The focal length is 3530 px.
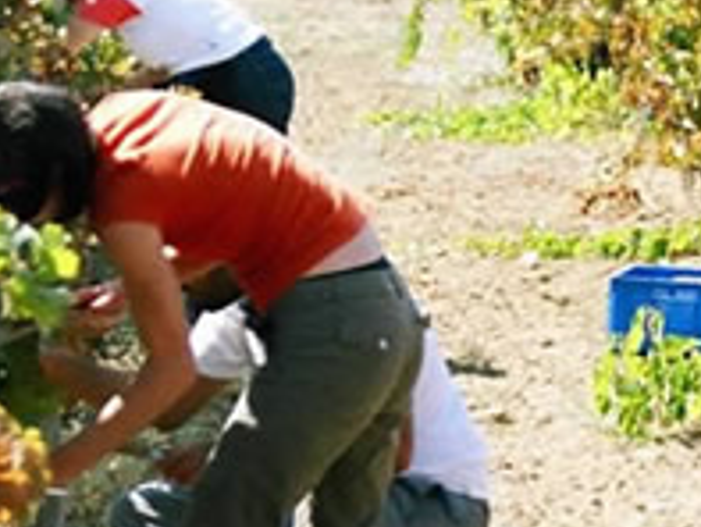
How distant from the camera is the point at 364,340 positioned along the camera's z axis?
541 centimetres

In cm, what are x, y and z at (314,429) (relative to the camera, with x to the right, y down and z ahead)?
(-5, 25, 541)

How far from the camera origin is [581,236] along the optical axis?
46.1ft

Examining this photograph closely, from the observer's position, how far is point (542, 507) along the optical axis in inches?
349

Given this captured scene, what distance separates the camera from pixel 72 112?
5.06 meters

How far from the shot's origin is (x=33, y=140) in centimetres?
501

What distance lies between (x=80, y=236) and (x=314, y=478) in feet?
3.73

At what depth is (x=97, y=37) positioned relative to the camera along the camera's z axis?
7928 millimetres

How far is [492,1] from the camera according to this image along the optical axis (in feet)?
71.1

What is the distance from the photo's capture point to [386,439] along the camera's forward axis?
565 centimetres

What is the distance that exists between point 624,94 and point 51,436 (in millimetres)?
8693

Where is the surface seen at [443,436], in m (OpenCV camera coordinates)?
(0.16, 0.31, 6.31)

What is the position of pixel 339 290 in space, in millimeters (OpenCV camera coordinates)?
(-16, 41, 5421)

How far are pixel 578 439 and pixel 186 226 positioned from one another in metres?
4.66

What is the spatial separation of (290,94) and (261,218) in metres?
2.73

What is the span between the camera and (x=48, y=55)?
728 centimetres
